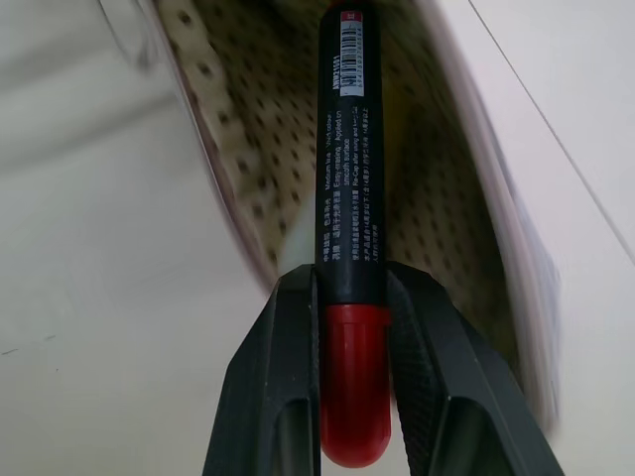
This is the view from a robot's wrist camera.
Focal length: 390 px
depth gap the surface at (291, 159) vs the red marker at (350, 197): 1.2 in.
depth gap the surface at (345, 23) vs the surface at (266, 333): 1.4 in.
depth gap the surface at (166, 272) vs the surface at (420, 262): 1.6 in.
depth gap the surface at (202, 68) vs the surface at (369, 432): 1.3 in.
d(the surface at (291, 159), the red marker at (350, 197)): 1.4 in.
